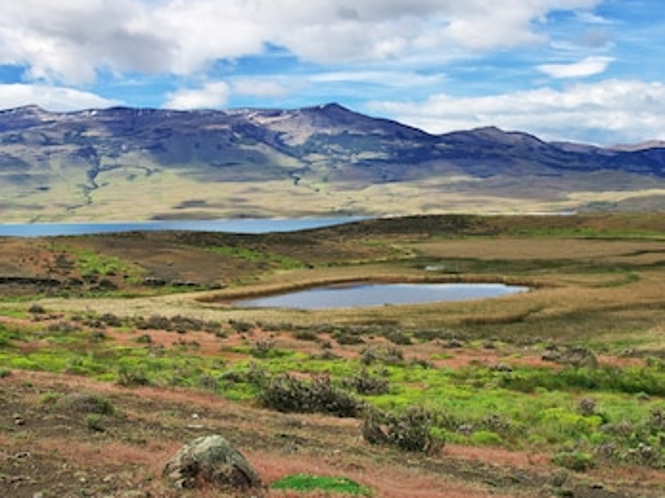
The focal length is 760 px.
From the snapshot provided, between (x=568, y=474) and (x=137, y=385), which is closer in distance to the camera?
(x=568, y=474)

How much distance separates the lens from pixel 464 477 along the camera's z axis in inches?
686

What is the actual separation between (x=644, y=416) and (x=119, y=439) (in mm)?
18865

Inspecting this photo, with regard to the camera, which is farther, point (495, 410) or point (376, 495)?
point (495, 410)

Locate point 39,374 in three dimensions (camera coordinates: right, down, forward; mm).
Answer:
(-10307, 4416, 27715)

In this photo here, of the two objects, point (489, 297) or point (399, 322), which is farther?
point (489, 297)

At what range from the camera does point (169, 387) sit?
28.0 metres

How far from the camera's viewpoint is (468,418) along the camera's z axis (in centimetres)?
2595

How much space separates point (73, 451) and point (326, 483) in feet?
17.0

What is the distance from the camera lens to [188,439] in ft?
60.3

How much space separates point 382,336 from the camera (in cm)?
5281

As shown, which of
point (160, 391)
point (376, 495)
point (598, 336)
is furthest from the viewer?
point (598, 336)

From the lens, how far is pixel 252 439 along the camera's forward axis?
753 inches

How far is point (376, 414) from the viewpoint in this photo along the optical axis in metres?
22.5

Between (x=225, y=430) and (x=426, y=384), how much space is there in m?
15.3

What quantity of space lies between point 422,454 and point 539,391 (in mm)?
15101

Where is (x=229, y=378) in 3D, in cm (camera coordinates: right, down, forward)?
(-410, 517, 3097)

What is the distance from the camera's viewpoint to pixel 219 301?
78.0 meters

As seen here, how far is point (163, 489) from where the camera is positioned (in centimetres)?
1339

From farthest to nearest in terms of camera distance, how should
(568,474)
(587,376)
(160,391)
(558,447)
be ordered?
(587,376) → (160,391) → (558,447) → (568,474)

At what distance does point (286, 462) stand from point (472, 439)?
28.0 feet

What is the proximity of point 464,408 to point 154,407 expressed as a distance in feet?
36.8

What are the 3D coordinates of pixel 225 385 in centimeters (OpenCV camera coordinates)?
(-403, 519, 2939)
